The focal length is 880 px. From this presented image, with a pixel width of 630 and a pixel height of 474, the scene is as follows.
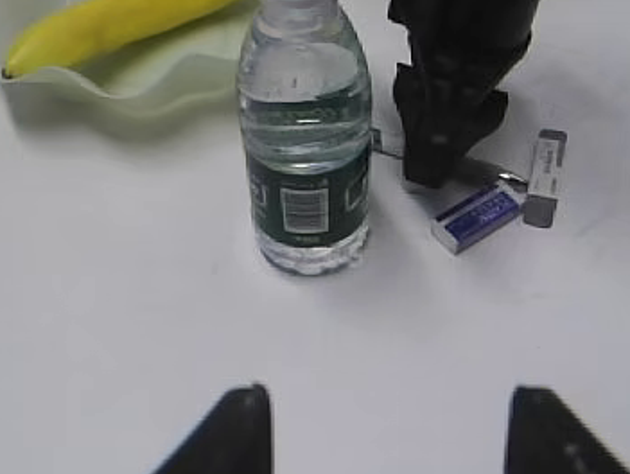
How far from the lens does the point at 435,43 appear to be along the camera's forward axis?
0.39 meters

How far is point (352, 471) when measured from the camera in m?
0.38

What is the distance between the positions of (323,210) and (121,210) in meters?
0.13

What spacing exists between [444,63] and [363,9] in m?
0.20

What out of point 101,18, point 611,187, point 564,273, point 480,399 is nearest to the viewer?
point 480,399

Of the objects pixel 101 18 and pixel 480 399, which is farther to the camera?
pixel 101 18

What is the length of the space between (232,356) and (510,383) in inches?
5.07

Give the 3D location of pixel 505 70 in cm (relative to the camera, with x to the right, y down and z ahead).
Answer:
(8.7, -7.6, 39.9)

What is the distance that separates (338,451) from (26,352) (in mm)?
153

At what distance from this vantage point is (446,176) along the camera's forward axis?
1.477 ft

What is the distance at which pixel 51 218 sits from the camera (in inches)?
18.63

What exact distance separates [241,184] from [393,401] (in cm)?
15.4

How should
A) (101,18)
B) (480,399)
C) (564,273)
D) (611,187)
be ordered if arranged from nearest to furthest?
(480,399), (564,273), (611,187), (101,18)

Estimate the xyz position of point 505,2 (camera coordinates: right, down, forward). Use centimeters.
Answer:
(8.0, -9.9, 36.5)

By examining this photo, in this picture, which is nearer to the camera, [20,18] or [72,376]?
[72,376]

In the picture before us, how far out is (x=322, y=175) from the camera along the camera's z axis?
1.263 feet

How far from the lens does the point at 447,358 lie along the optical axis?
41.0 centimetres

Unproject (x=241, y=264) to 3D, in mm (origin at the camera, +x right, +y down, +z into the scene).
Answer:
(-37, 14, 449)

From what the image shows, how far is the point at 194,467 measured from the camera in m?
0.10

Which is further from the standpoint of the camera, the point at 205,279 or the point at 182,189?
the point at 182,189

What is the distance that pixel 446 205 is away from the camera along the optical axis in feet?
1.54

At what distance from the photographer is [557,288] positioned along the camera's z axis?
0.43 m

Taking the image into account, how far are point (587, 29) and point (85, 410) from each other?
384mm
